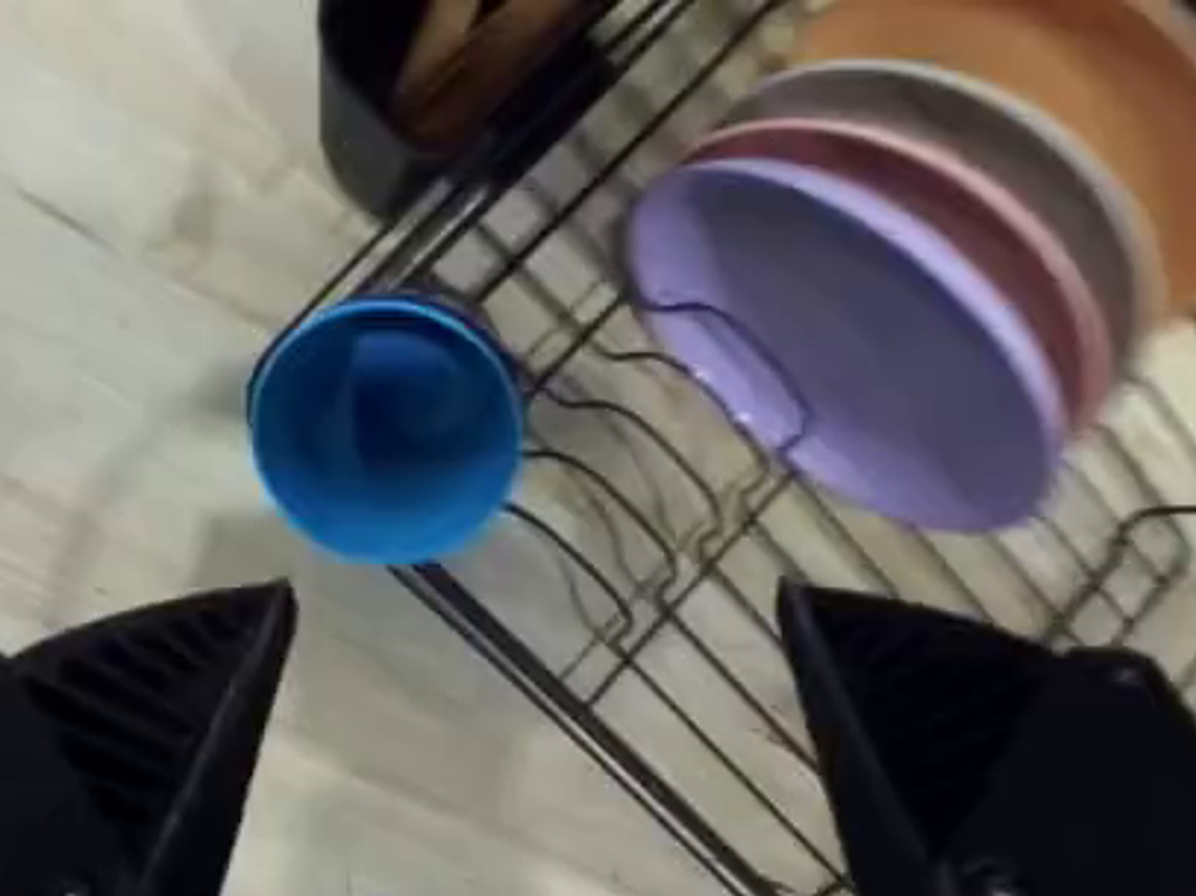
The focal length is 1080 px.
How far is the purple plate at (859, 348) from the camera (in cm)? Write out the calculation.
Physical span ~ 18.1 cm
Edges: (650, 187), (1047, 485)
Span in pixels = sqrt((1047 - 650)**2 + (485 - 187)**2) = 496 px
Distance = focal length * physical span / span in pixels = 1080 * 18.1 / 496 = 39.4 cm
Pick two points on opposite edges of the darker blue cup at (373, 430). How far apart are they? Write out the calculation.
Physical span ~ 8.7 cm
Edges: (251, 430), (521, 430)
Span in pixels = 521 - 251 = 270 px
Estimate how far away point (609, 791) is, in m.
0.494
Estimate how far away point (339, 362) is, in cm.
37.0
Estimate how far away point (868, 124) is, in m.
0.345
